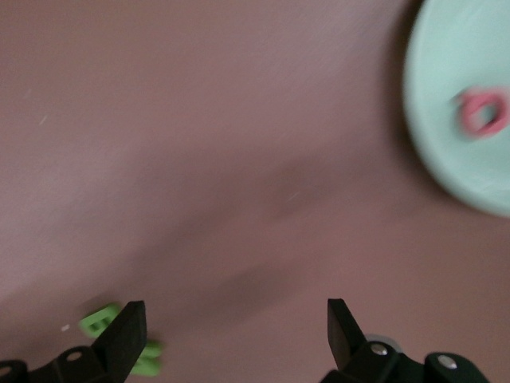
[request] tell me up or down in the wrist image to point at the mint green plate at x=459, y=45
[reply] Up.
[request] How far must the jaws travel forward to reach the level of the mint green plate?
[reply] 6 cm.
[request] Estimate the left/right move needed to align the gripper with the mint green plate.
[reply] 15 cm right.
